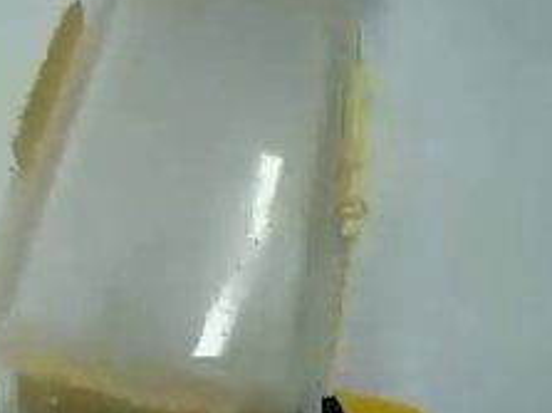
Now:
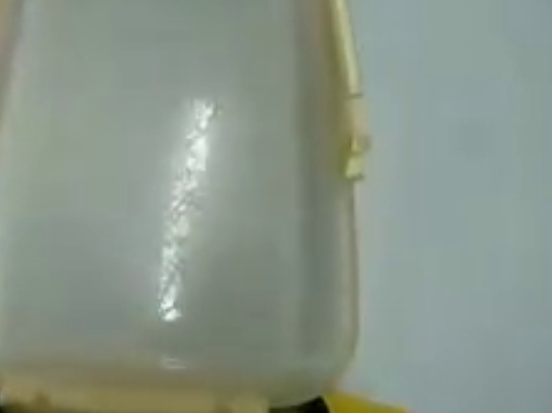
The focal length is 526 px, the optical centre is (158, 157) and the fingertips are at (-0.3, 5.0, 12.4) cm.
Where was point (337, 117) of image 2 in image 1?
[341, 184]
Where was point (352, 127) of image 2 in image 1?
[352, 194]
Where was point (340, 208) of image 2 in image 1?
[334, 262]
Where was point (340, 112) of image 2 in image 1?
[344, 180]
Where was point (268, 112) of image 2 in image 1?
[291, 173]
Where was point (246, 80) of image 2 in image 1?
[277, 143]
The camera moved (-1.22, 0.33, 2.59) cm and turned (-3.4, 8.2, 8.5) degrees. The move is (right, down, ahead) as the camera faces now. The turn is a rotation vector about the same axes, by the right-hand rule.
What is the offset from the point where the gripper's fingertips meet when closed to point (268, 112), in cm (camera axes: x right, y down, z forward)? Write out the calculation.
Same point in image 1: (291, 173)
Lens distortion: small
With the camera's turn undone = (291, 173) rotated by (3.4, -8.2, -8.5) degrees = (212, 128)
Parallax in x = 212 − 268 = -56 px
Pixels from centre = 212 − 158 = 54 px
Depth = (focal length × move right − pixels from centre × move ahead) / parallax = (526 × (-1.22) − 54 × 2.59) / (-56) = (-641.72 − 139.86) / (-56) = -781.58 / (-56) = 14.0 cm
Right of the camera = (x − centre x) × depth / focal length = (268 − 158) × 14.0 / 526 = 2.9 cm
Down from the camera = (y − centre y) × depth / focal length = (112 − 157) × 14.0 / 526 = -1.2 cm
Offset = (right, down, depth) − fingertips = (2.9, -1.2, 14.0) − (-0.3, 5.0, 12.4) = (3.2, -6.2, 1.6) cm
If I closed now, would that point be between the fingertips? no
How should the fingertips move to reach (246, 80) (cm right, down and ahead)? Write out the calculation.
Same point in image 1: (277, 143)
Lens distortion: small
With the camera's turn undone = (277, 143) rotated by (3.4, -8.2, -8.5) degrees = (195, 101)
Parallax in x = 195 − 246 = -51 px
Pixels from centre = 195 − 158 = 37 px
Depth = (focal length × move right − pixels from centre × move ahead) / parallax = (526 × (-1.22) − 37 × 2.59) / (-51) = (-641.72 − 95.83) / (-51) = -737.55 / (-51) = 14.5 cm
Right of the camera = (x − centre x) × depth / focal length = (246 − 158) × 14.5 / 526 = 2.4 cm
Down from the camera = (y − centre y) × depth / focal length = (80 − 157) × 14.5 / 526 = -2.1 cm
Offset = (right, down, depth) − fingertips = (2.4, -2.1, 14.5) − (-0.3, 5.0, 12.4) = (2.7, -7.1, 2.1) cm
If I closed now, would that point be between the fingertips? no
